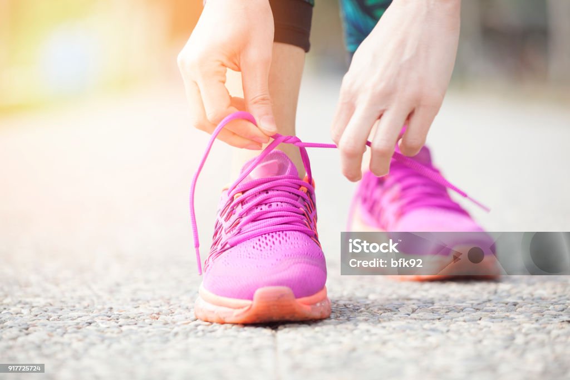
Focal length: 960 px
Q1. Estimate the camera's range to the pink running shoe at (264, 244).
A) 62.5 in
B) 28.9 in
A1. B)

Q2. How far into the scene is the surface at (230, 114), counting from the camera?
A) 114.2 in
B) 28.2 in
C) 56.8 in
A2. B)

Q3. What is the Euclidean distance between the shoe tongue at (271, 166) and the pink running shoe at (264, 244)?
A) 17.0 in
B) 5.1 in
C) 9.3 in
D) 2.8 in
A3. D)

